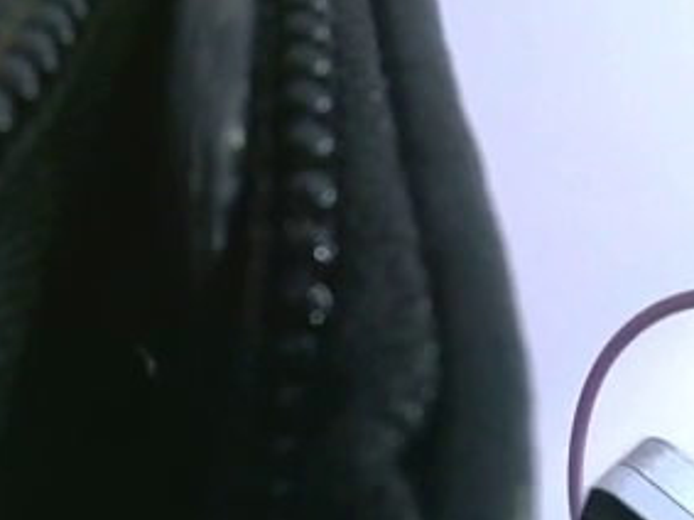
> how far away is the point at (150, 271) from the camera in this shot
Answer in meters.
0.079 meters
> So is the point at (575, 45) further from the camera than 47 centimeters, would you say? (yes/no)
yes
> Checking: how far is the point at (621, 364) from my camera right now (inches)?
30.4 inches
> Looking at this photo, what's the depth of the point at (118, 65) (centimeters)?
7.7 centimeters
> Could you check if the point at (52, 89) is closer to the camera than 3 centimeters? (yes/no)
no
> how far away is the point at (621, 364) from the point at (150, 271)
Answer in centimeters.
73.7 centimeters
